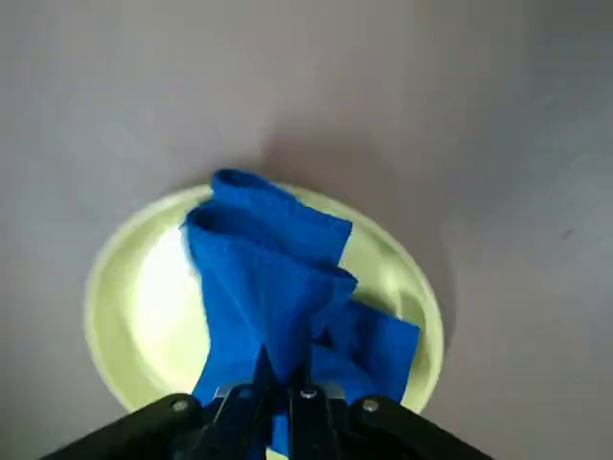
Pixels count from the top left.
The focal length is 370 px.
### From the camera, how far is the point at (x=62, y=290) (millimetres)? Reply in plain English.
The point at (x=62, y=290) has a depth from the camera of 209 mm.

### Quick one: depth of the point at (x=171, y=357) (millimetres)? Reply in plain English.
The point at (x=171, y=357) has a depth from the camera of 221 mm.

### Camera distance of the blue cloth located at (x=277, y=287) (millimetres)? Reply in plain English.
From the look of it, the blue cloth located at (x=277, y=287) is 132 mm from the camera.

### is the point at (x=166, y=326) nearer to camera compared to the point at (x=305, y=445)
(yes/no)
no

